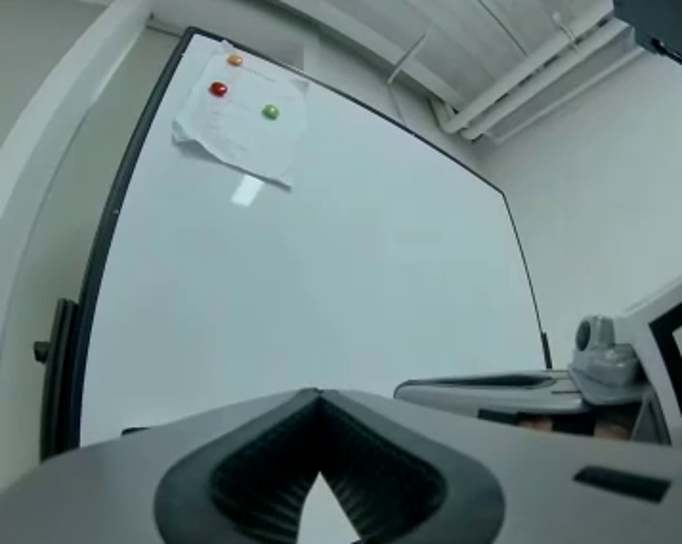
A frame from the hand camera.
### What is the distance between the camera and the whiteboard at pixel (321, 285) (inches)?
17.1

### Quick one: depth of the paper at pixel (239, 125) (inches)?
17.0

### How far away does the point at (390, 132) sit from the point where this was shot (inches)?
28.0

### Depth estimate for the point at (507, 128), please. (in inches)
73.3

